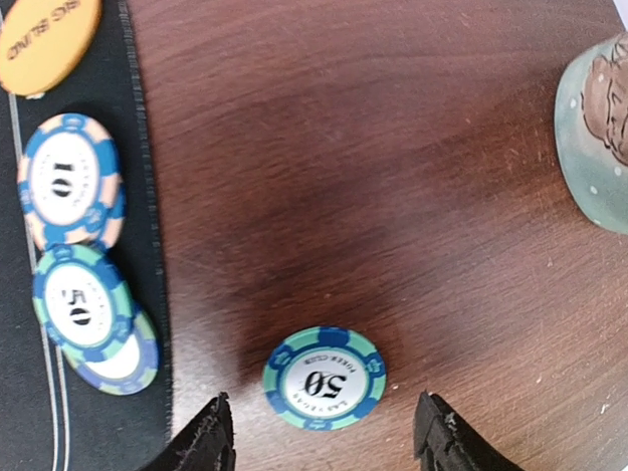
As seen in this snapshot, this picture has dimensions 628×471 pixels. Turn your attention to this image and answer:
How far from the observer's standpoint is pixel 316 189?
9.7cm

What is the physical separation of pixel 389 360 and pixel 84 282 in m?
0.100

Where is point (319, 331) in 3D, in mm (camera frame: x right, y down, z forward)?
(1, 29, 102)

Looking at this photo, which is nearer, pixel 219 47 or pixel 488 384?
pixel 219 47

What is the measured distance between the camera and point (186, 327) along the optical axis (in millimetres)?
100

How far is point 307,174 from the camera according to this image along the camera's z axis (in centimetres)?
9.6

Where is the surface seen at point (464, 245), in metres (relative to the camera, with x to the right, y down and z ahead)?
(0.048, 0.003, 0.102)

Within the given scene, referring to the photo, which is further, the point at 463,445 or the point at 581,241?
the point at 581,241

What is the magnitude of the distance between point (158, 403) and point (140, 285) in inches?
1.71

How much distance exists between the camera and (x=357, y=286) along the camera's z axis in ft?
0.332

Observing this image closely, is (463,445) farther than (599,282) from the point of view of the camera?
No

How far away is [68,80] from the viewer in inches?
3.31

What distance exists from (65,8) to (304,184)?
0.105 metres

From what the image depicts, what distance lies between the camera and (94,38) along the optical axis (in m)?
0.083

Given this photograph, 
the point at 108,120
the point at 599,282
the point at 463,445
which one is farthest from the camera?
the point at 599,282

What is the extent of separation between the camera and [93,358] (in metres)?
0.091

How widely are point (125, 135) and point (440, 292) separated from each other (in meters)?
0.110

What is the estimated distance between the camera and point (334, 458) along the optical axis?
11.0 centimetres

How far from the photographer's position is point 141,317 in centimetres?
9.3

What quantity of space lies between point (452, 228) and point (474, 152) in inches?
1.01

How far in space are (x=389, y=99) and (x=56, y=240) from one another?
0.110 m

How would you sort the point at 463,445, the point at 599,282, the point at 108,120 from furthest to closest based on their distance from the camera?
the point at 599,282, the point at 108,120, the point at 463,445

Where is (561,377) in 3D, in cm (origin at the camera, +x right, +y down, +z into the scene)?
(10.8, 6.3, 11.3)
